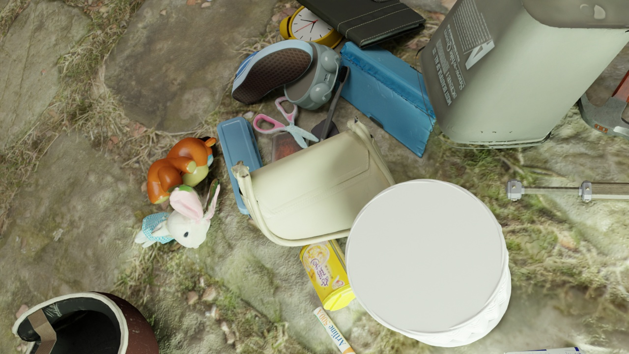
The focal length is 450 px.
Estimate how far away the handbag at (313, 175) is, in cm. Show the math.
Edge pixels: (249, 215), (387, 165)
Real size: about 22.5 cm
Apparent size = sqrt((387 - 249)^2 + (215 - 165)^2) = 147 px
Depth = focal length * real size / apparent size = 450 * 22.5 / 147 = 68.9 cm
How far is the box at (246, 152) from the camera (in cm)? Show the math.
Edge pixels: (222, 121), (248, 214)
Real size: about 18.7 cm
Apparent size = sqrt((248 - 222)^2 + (214 - 121)^2) = 97 px
Depth = focal length * real size / apparent size = 450 * 18.7 / 97 = 86.8 cm
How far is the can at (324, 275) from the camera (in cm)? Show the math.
Edge pixels: (313, 243), (344, 307)
Real size: about 11.2 cm
Apparent size = sqrt((344 - 313)^2 + (307 - 243)^2) = 71 px
Depth = focal length * real size / apparent size = 450 * 11.2 / 71 = 71.0 cm
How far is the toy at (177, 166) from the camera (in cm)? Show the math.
Edge pixels: (148, 196), (216, 138)
Real size: about 17.2 cm
Apparent size = sqrt((216 - 148)^2 + (196 - 138)^2) = 89 px
Depth = focal length * real size / apparent size = 450 * 17.2 / 89 = 87.0 cm
